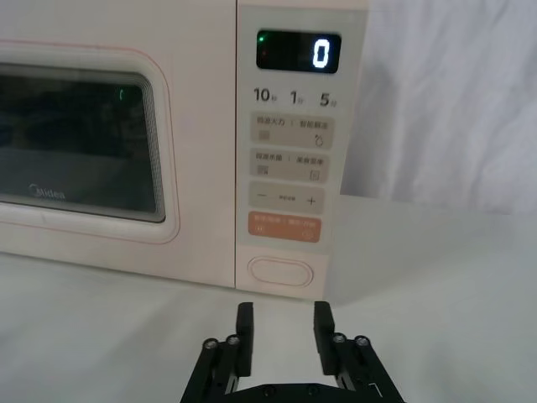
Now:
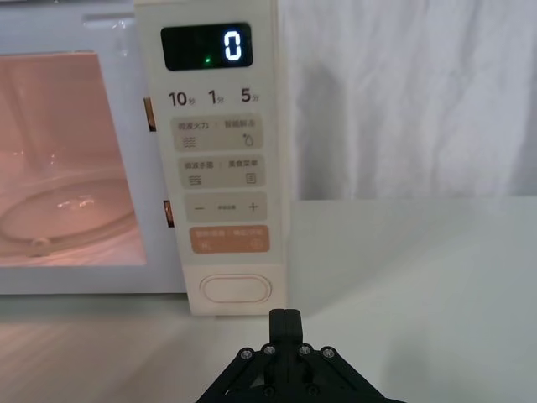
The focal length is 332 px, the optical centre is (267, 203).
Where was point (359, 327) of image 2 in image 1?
[387, 323]
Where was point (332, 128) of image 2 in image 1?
[379, 129]
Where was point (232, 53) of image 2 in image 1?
[319, 60]
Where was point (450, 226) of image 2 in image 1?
[485, 242]
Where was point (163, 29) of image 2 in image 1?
[260, 31]
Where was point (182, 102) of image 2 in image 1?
[265, 98]
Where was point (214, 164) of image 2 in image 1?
[283, 157]
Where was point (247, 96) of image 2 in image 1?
[326, 101]
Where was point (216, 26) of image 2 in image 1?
[309, 34]
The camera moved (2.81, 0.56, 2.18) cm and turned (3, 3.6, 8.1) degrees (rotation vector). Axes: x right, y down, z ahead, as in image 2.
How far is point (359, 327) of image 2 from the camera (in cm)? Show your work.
In image 1: (387, 323)
Lens distortion: small
Without the rotation = (387, 323) rotated by (-3, -3.6, -8.1) degrees = (383, 323)
Disparity in x = 383 - 359 = 24 px
Pixels from centre = 383 - 267 = 116 px
Depth = (focal length × move right - pixels from centre × move ahead) / disparity = (332 × 2.81 - 116 × 2.18) / 24 = (932.92 - 252.88) / 24 = 680.04 / 24 = 28.3 cm
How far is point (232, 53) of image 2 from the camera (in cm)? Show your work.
In image 1: (319, 60)
Lens distortion: small
Without the rotation = (319, 60) rotated by (-3, -3.6, -8.1) degrees = (278, 77)
Disparity in x = 278 - 232 = 46 px
Pixels from centre = 278 - 267 = 11 px
Depth = (focal length × move right - pixels from centre × move ahead) / disparity = (332 × 2.81 - 11 × 2.18) / 46 = (932.92 - 23.98) / 46 = 908.94 / 46 = 19.8 cm
